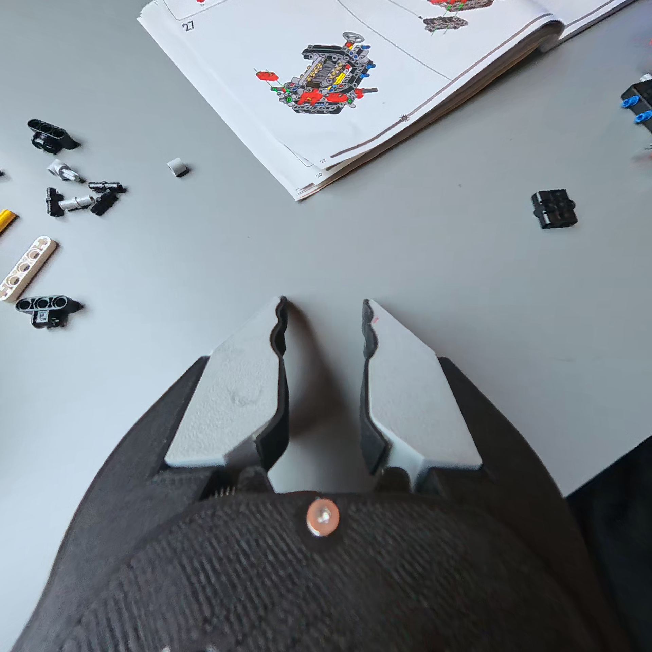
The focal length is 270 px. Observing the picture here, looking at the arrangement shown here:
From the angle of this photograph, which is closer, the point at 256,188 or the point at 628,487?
the point at 256,188

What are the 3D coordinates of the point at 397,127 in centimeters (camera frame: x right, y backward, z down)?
(4.7, -17.9, -13.0)

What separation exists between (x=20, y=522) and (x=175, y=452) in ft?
0.413

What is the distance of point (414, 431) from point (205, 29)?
0.965 ft

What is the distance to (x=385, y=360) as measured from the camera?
0.092 meters

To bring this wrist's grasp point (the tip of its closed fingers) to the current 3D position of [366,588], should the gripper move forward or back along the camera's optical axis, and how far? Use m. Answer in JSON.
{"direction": "back", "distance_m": 0.110}

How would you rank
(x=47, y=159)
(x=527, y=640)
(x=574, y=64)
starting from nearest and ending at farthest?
(x=527, y=640)
(x=47, y=159)
(x=574, y=64)

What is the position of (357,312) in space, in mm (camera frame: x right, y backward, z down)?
(18, -157, -8)

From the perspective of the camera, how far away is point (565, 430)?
15.0 cm

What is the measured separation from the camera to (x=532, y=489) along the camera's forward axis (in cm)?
5.8

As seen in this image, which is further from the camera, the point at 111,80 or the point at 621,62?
the point at 621,62

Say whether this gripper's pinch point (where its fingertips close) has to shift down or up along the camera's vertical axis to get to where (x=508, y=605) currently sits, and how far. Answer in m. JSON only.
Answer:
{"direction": "down", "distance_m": 0.056}

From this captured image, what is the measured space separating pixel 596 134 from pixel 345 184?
0.201 m

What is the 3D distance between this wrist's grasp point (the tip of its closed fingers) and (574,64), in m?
0.294

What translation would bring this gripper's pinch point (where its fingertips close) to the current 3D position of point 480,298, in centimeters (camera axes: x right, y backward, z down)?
(9.4, -1.4, -0.2)

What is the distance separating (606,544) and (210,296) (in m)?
0.338

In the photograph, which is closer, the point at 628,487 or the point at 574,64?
the point at 628,487

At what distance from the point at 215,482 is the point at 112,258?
150 mm

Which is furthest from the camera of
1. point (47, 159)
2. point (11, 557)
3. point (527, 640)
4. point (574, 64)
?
point (574, 64)

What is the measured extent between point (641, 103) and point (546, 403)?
0.252m

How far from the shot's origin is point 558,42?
22.5cm

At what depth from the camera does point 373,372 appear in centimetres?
8.7

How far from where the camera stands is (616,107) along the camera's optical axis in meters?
0.216

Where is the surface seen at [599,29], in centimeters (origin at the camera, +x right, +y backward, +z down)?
(23.8, -23.8, -25.7)

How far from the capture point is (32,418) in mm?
130

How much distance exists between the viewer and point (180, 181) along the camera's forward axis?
6.63 inches

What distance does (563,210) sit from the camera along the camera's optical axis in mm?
179
